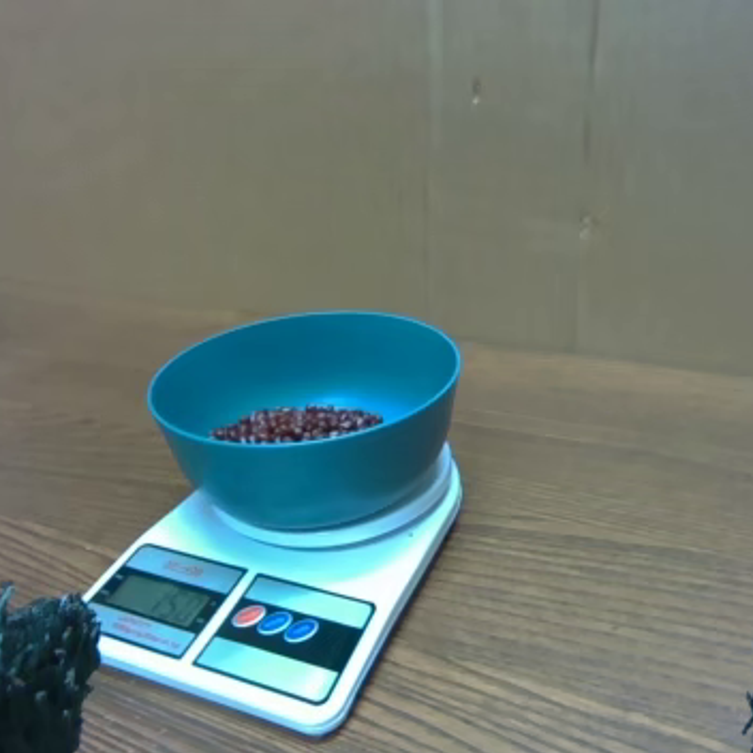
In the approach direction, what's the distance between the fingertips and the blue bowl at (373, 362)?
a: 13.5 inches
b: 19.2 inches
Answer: a
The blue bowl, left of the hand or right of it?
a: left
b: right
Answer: a
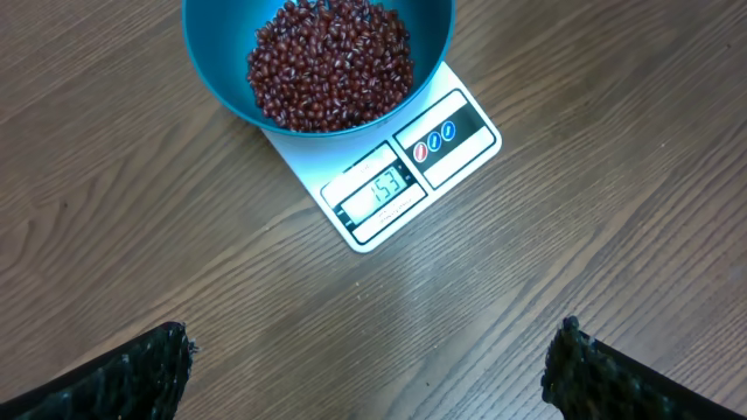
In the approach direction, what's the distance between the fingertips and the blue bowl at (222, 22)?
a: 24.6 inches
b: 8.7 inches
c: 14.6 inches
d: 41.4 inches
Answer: b
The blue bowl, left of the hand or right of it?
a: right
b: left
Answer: b
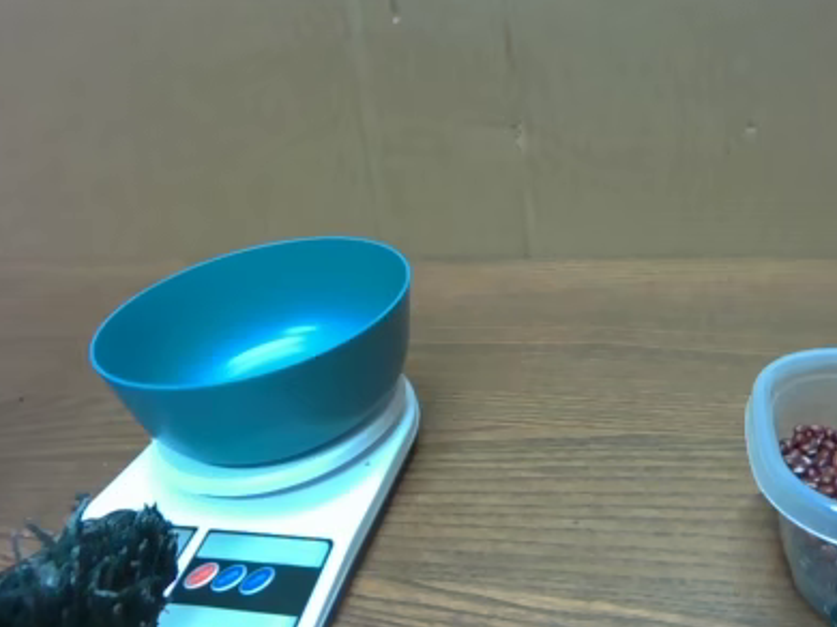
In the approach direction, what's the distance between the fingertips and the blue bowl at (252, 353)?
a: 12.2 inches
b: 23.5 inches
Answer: a
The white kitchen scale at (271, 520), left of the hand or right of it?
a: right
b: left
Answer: b
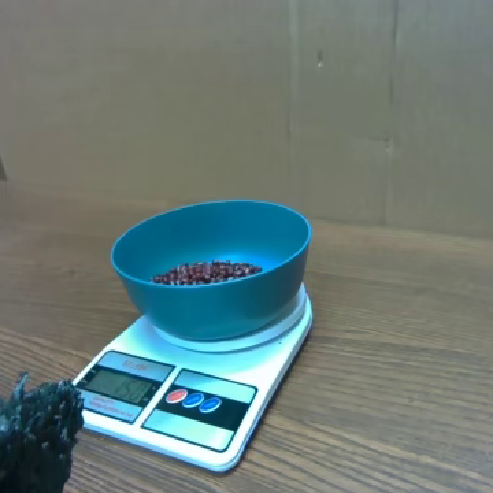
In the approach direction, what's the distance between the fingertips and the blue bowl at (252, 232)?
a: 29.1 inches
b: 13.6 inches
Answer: b
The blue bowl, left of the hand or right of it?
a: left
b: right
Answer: a
